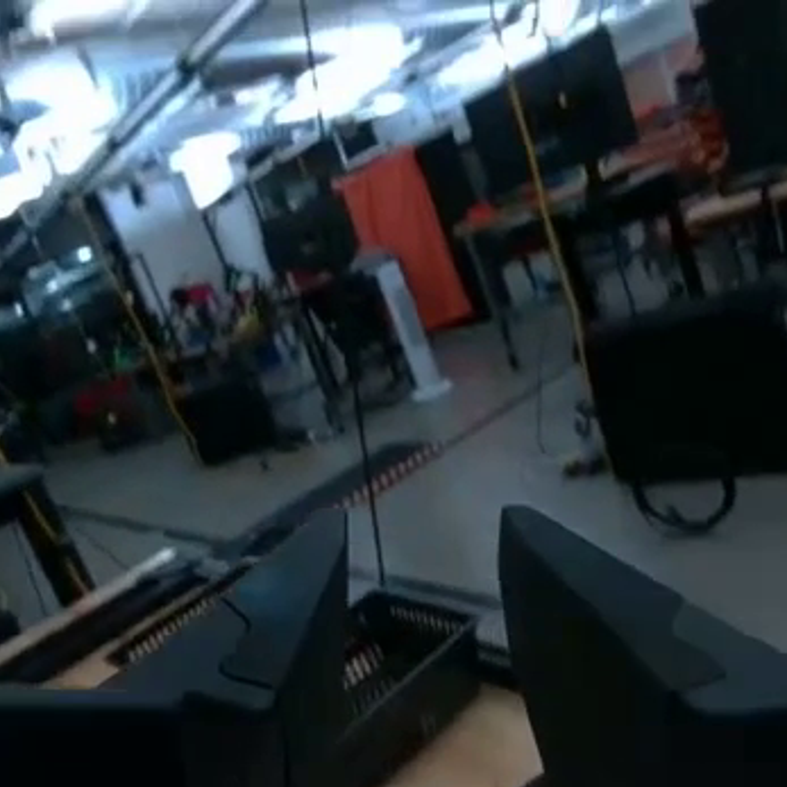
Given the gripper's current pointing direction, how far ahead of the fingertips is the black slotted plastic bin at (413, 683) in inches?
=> ~9.7 inches
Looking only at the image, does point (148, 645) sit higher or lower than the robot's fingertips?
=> lower
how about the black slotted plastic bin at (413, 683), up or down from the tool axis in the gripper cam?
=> down
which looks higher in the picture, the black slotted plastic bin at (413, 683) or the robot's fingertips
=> the robot's fingertips
